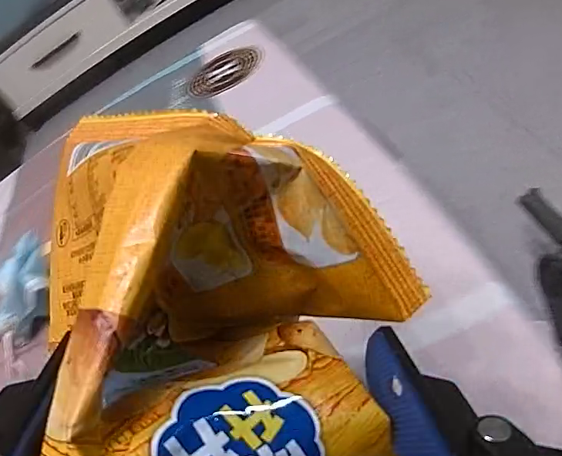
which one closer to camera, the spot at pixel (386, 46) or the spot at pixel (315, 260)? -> The spot at pixel (315, 260).
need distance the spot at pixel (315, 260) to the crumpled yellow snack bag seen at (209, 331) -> 3.2 cm.
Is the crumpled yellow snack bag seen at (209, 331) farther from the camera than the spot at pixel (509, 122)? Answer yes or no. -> No.
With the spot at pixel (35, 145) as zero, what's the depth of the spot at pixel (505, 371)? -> -152.0 cm.
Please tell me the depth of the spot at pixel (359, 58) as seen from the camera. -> 116.7 cm.
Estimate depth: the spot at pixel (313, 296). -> 11.7 cm.
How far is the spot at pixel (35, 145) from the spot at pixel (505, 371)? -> 191.2 cm.
